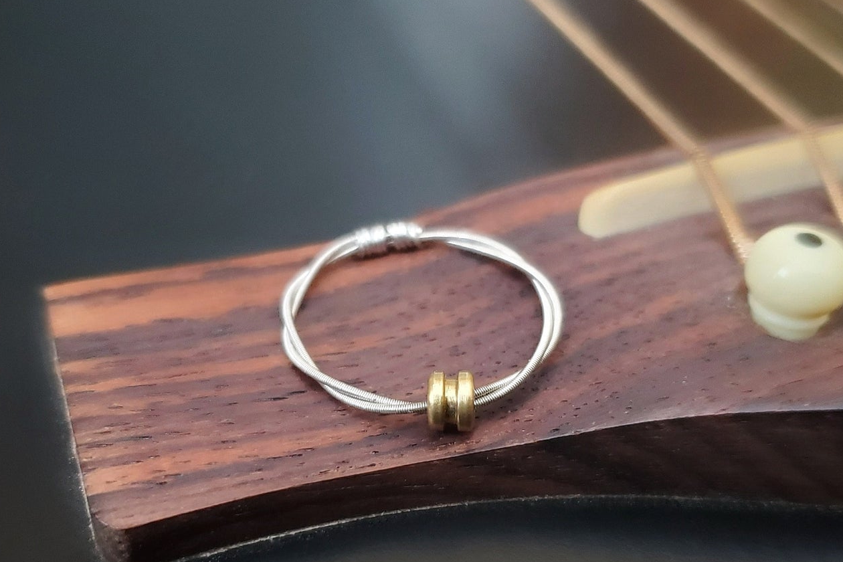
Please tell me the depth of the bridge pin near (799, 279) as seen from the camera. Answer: 11.0cm from the camera.
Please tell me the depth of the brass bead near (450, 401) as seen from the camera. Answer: 10.8cm from the camera.
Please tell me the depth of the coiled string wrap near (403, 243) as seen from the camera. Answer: 12.4cm from the camera.
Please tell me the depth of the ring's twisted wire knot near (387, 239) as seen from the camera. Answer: 12.3cm from the camera.
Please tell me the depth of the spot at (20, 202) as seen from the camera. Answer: 13.6cm from the camera.
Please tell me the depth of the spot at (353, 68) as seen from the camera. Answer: 15.1cm from the camera.
